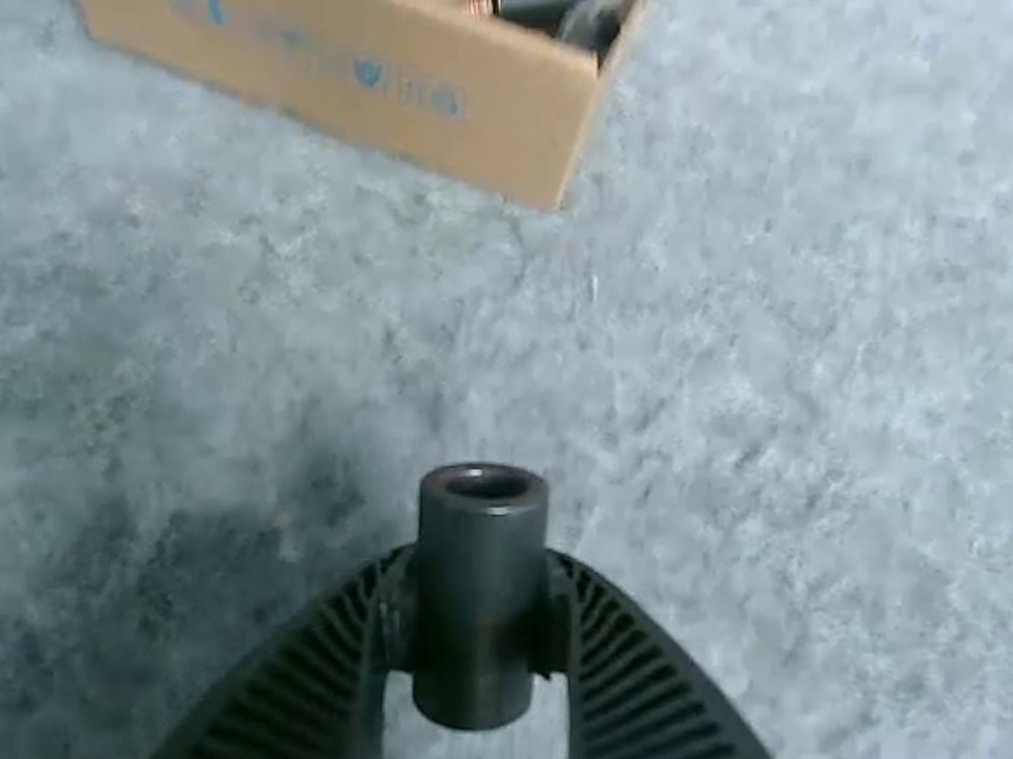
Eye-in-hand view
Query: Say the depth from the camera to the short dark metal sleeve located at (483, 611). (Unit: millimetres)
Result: It's 109 millimetres away.
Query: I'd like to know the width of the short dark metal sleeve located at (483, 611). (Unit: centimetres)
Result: Just about 1.9 centimetres.
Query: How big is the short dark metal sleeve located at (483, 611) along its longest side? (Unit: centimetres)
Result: Somewhere around 3.9 centimetres.
